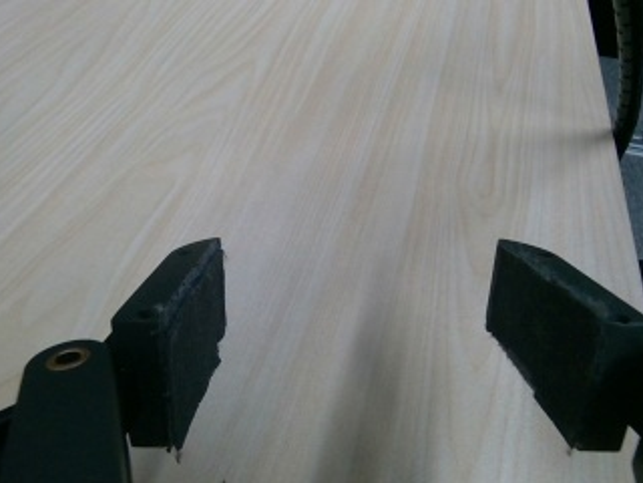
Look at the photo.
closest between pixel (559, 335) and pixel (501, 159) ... Pixel (559, 335).
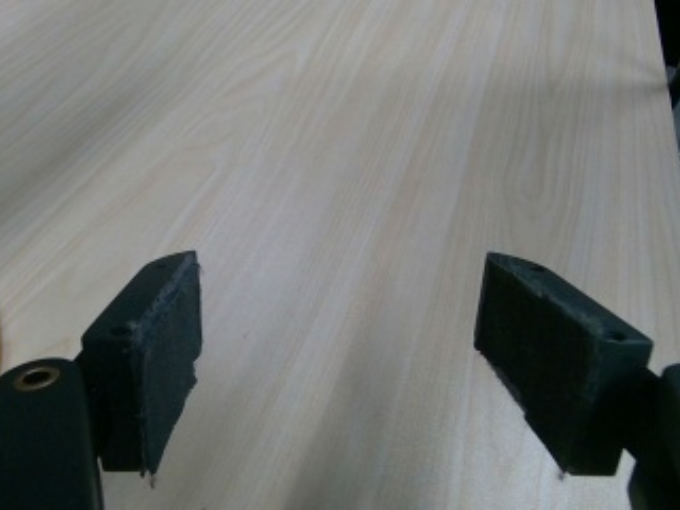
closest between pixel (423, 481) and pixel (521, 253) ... Pixel (423, 481).
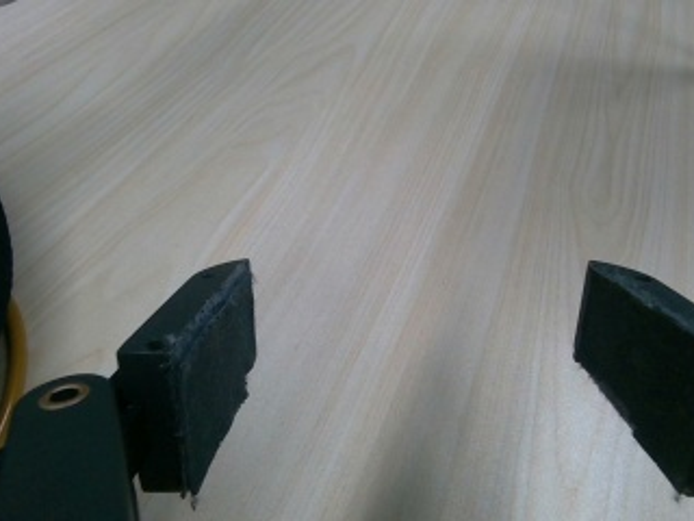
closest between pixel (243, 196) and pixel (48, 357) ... Pixel (48, 357).
